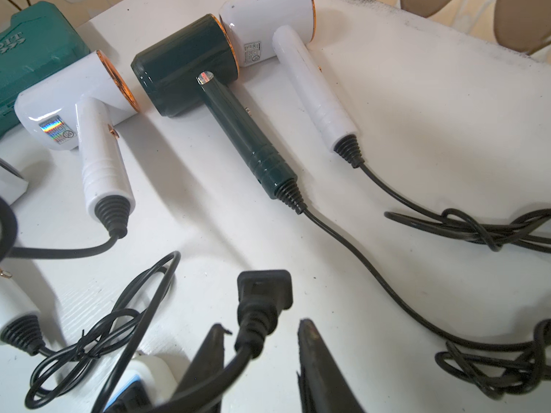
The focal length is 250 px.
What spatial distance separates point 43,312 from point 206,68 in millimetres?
283

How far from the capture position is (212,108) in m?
0.256

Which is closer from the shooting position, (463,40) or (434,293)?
(434,293)

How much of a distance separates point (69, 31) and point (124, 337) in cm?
42.6

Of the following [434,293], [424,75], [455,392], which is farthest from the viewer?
[424,75]

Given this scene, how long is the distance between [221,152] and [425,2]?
1.105 feet

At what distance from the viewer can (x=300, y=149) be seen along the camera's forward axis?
0.893ft

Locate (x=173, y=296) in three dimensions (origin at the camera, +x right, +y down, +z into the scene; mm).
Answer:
(-92, 75, 216)

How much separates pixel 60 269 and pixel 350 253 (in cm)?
28.4

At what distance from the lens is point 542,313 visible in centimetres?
20.1

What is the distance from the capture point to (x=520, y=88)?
29.1 cm

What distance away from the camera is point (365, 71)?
0.317m

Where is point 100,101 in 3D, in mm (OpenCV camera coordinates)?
(-193, -108, 251)

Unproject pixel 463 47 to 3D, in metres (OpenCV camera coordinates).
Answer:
(0.235, -0.188, 0.325)

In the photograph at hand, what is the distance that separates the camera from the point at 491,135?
0.266 meters

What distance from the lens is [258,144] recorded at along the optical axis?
23.0 centimetres

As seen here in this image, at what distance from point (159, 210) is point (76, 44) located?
0.292m

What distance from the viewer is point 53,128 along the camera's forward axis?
0.245 meters

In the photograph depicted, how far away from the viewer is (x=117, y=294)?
22.0cm

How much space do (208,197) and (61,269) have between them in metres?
0.162

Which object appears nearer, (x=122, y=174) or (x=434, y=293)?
(x=122, y=174)

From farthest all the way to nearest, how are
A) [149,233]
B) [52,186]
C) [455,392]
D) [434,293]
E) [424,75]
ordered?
[424,75]
[52,186]
[149,233]
[434,293]
[455,392]

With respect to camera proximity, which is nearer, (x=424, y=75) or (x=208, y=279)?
(x=208, y=279)
